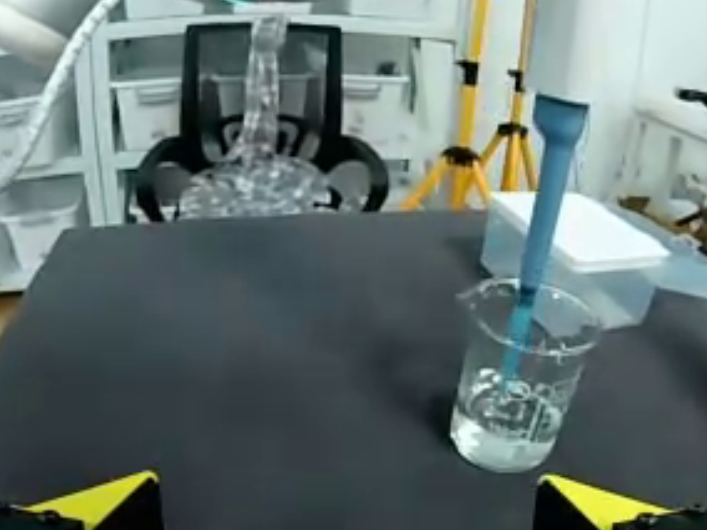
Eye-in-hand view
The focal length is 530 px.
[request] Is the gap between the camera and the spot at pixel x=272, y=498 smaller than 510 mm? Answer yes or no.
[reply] Yes
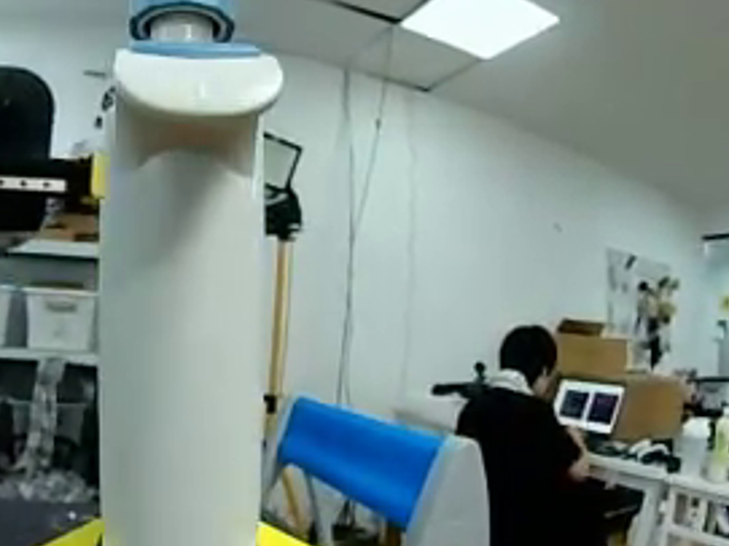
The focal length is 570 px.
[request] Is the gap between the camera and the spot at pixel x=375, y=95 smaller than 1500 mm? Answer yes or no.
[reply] No
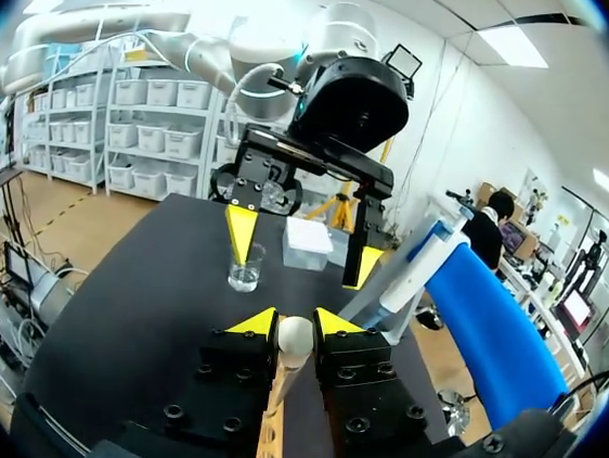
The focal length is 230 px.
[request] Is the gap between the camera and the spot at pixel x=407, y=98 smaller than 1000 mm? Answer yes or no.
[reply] No
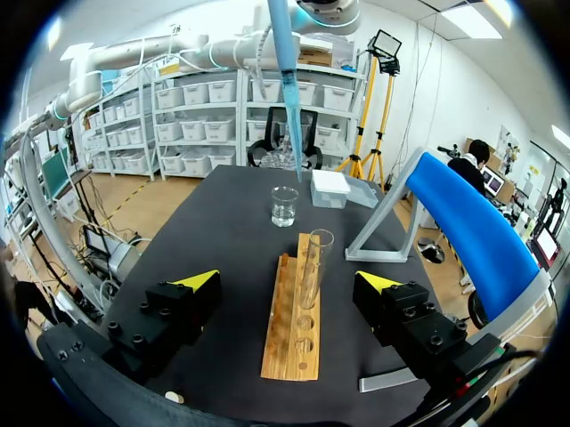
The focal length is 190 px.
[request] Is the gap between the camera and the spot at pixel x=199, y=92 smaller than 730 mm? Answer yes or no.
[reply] No
